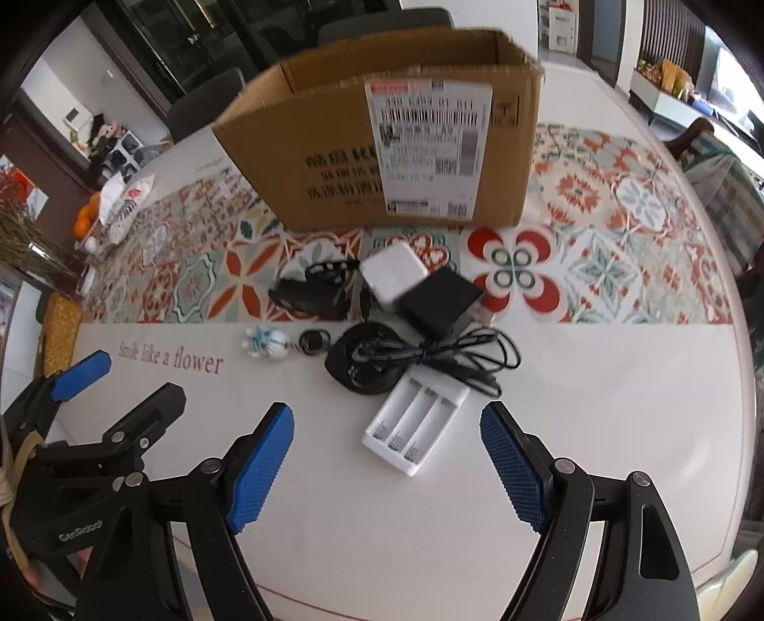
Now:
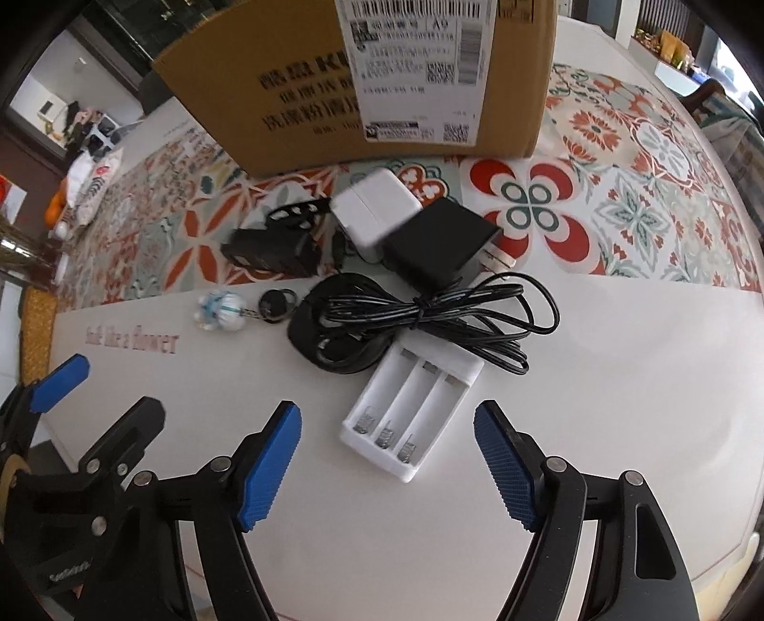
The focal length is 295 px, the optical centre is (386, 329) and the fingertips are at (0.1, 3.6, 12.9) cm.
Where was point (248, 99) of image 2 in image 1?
[295, 173]
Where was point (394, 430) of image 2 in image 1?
[402, 437]
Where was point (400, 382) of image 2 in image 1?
[408, 402]
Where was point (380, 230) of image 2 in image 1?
[397, 291]
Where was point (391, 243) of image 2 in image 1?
[405, 301]
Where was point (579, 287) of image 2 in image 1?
[548, 333]
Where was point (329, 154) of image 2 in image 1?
[356, 219]
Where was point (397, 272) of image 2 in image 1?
[408, 321]
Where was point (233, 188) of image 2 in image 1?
[272, 237]
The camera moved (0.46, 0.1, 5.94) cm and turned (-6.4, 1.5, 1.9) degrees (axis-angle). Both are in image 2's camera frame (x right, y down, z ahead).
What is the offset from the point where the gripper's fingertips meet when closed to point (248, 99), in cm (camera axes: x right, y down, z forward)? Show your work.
In image 1: (295, 173)
Lens distortion: too large to triangulate
Depth ≈ 12.7 cm
Right of the camera ≈ -8.6 cm
Down from the camera ≈ -14.4 cm
Offset = (right, down, depth) - fingertips = (-8.6, -14.4, 12.7) - (0.1, 3.6, 12.9) = (-8.7, -18.0, -0.2) cm
Would the fingertips close on that exact spot? no
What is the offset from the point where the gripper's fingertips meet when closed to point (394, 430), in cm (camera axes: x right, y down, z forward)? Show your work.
In image 1: (402, 437)
Lens distortion: too large to triangulate
Depth ≈ 14.9 cm
Right of the camera ≈ 0.4 cm
Down from the camera ≈ 5.3 cm
Offset = (right, down, depth) - fingertips = (0.4, 5.3, 14.9) - (0.1, 3.6, 12.9) = (0.3, 1.7, 2.0) cm
Would the fingertips close on that exact spot? no
